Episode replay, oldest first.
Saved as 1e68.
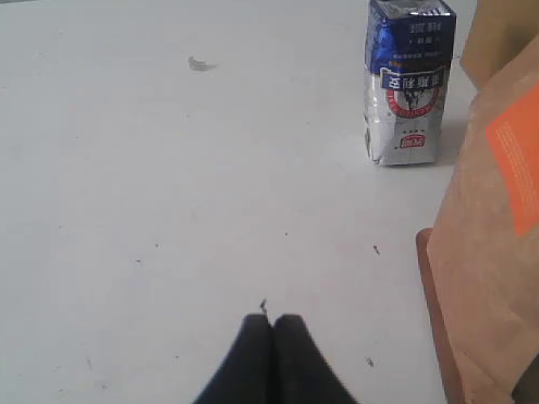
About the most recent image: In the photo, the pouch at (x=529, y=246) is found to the right of the gripper.
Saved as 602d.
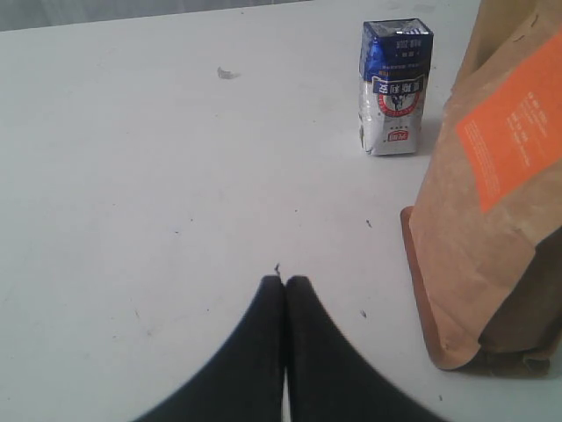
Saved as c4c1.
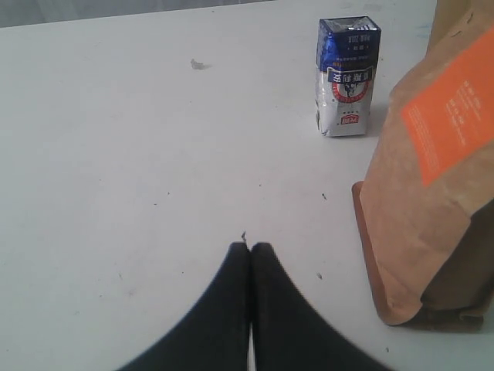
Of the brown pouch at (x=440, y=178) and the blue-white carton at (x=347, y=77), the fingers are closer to the brown pouch.
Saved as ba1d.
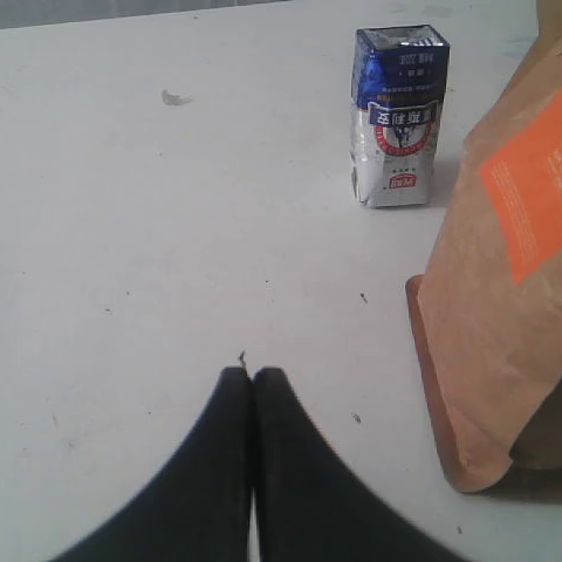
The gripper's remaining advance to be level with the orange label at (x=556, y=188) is 3.2 inches.
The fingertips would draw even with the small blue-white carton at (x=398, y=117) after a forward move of 9.3 inches.
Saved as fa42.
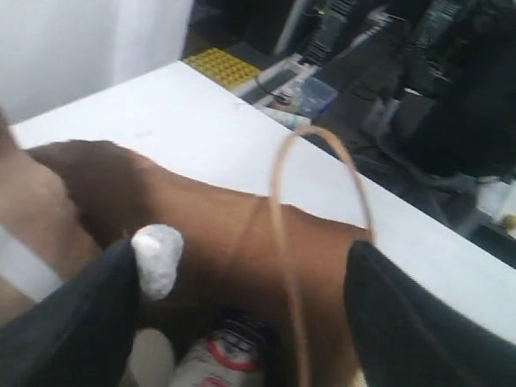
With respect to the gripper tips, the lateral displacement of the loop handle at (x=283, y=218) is 0.9 inches right.
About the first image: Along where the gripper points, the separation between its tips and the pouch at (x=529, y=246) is 2.4 inches.
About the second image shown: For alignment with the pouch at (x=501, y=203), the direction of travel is right.
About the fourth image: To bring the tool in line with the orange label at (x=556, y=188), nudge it right.
